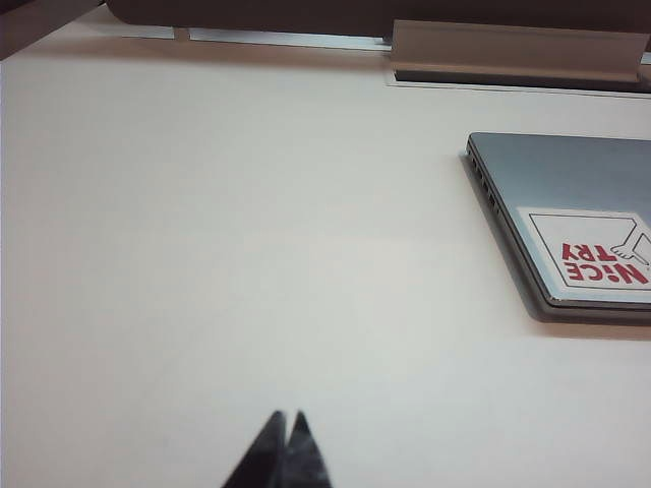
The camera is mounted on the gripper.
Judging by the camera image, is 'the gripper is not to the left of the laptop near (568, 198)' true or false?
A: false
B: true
A
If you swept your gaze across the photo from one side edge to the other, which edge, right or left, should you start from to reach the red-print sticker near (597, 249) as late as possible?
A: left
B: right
A
